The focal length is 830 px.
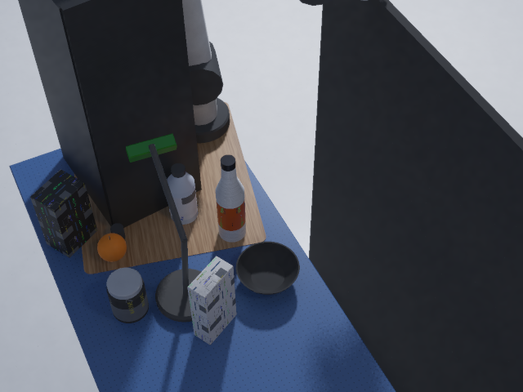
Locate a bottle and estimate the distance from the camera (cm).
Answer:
[183, 193], 174.7 cm

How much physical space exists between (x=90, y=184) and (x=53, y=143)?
61.65 inches

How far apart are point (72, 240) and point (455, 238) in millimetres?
842

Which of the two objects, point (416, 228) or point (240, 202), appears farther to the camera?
point (416, 228)

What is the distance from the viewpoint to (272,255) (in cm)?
175.2

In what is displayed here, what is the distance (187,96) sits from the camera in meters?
1.661

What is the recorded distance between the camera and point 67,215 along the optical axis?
1691 mm

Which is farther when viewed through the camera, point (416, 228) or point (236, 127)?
point (236, 127)

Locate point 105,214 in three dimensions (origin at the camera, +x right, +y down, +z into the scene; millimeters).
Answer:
(-342, 40, 1811)

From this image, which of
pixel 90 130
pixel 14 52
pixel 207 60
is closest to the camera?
pixel 90 130

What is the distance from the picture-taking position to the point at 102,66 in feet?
4.865

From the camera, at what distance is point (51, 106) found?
1.796 metres

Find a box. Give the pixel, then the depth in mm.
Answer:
[212, 300], 1536 mm

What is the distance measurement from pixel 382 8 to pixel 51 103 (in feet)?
2.435

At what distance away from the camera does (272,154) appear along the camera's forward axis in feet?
10.642

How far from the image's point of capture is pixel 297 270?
1.698 m

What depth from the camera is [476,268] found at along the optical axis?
1.810 m

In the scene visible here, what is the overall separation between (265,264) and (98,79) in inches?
20.95

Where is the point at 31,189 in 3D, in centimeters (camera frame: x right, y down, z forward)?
(-52.9, -1.6, 189.8)
